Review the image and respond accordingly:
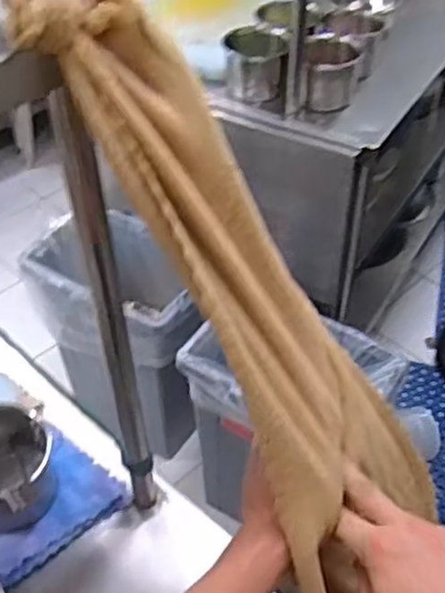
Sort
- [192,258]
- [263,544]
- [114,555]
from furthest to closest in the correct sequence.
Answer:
[114,555] → [263,544] → [192,258]

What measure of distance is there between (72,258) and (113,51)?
42.56 inches

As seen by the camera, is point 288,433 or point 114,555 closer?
point 288,433

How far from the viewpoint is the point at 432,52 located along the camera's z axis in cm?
186.9

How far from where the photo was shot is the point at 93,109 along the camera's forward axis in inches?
15.30

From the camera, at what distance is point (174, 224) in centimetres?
39.9

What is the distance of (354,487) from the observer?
0.466 m

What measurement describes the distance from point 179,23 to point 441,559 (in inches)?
48.53

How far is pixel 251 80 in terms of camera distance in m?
1.358

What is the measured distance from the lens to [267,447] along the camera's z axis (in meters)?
0.430

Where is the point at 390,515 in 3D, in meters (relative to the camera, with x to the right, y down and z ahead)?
(0.111, 0.146, 0.447)

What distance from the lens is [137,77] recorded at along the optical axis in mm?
402

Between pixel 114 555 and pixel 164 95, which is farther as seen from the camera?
pixel 114 555

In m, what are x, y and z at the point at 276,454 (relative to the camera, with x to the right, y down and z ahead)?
(0.034, 0.100, 0.431)

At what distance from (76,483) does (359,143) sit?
0.794m

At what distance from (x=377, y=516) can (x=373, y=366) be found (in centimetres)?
92.8

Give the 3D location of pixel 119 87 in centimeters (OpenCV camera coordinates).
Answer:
(-5.5, -10.9, 39.6)

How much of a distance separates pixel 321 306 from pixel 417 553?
3.675 ft

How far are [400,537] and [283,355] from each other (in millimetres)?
135

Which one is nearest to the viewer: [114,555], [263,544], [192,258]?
[192,258]

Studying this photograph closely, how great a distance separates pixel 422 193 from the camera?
7.118 ft

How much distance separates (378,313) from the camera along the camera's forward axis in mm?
1976
